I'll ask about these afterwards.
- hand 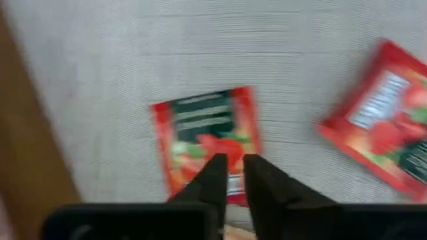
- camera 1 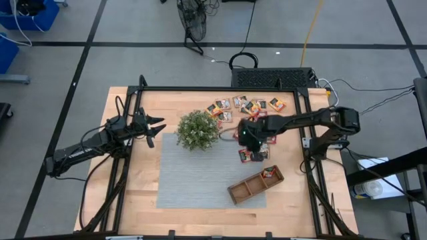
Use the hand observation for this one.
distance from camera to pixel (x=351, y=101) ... 0.128 meters
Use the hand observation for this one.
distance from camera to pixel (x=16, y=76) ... 0.157 meters
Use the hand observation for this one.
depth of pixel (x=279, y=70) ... 0.136 meters
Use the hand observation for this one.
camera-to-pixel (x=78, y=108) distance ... 0.157 meters
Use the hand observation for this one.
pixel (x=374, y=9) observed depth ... 0.126 meters
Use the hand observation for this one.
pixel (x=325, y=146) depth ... 0.134 meters
